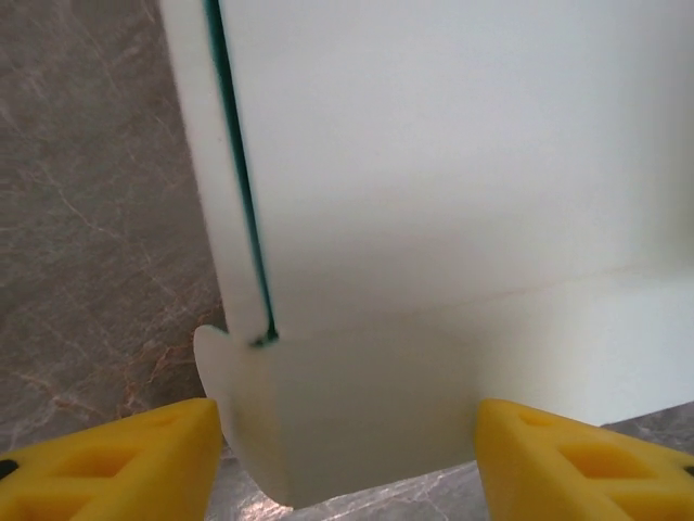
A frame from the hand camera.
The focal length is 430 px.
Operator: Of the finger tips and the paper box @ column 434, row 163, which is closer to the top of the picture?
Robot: The paper box @ column 434, row 163
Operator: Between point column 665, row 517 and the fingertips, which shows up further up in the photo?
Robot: The fingertips
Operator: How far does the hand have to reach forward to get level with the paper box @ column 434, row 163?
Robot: 0.013 m
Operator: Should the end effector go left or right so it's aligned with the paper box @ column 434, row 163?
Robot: Right
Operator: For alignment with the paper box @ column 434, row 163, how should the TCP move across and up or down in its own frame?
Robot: 0.016 m right, 0.053 m up
